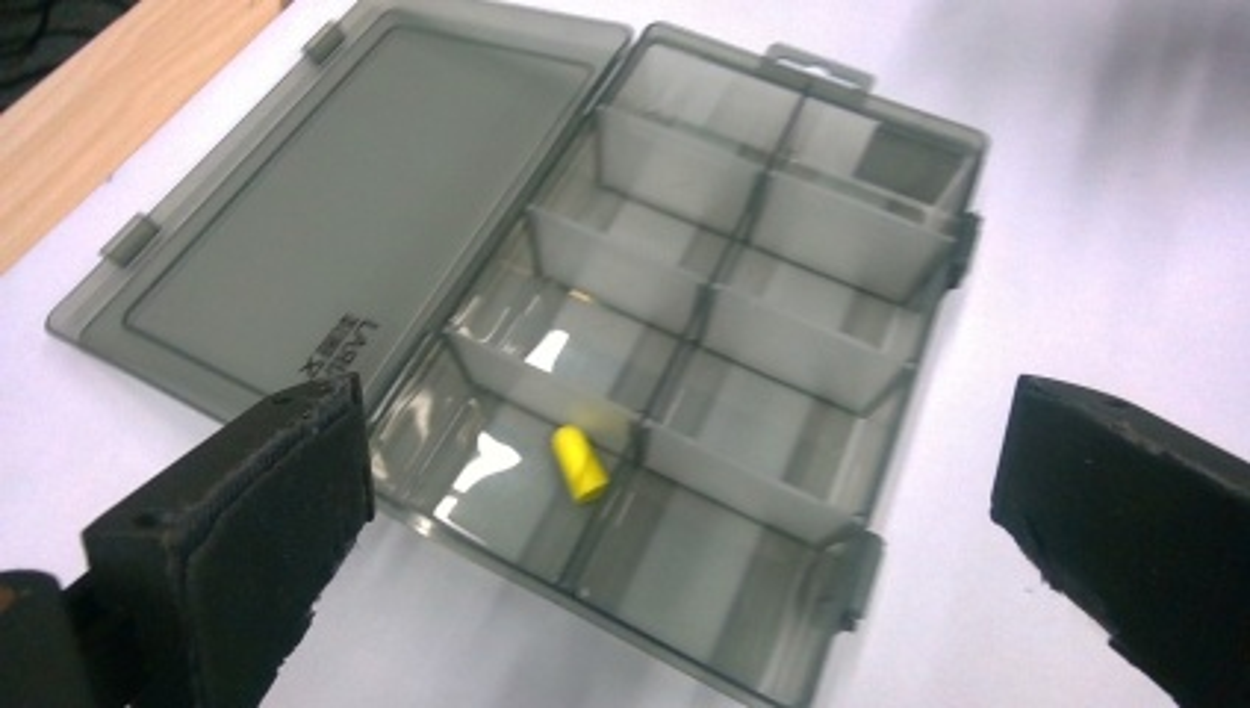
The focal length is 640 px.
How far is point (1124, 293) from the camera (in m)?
0.244
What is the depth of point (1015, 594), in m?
0.199
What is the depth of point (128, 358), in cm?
21.9
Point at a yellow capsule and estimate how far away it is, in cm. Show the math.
Position in the image: (585, 473)
Edge pixels: (560, 428), (594, 496)
Apparent size = √((594 − 560)² + (496 − 428)²) = 76 px
Actual size ≈ 2.5 cm
Depth = focal length × actual size ÷ apparent size = 640 × 2.5 ÷ 76 = 21.1 cm
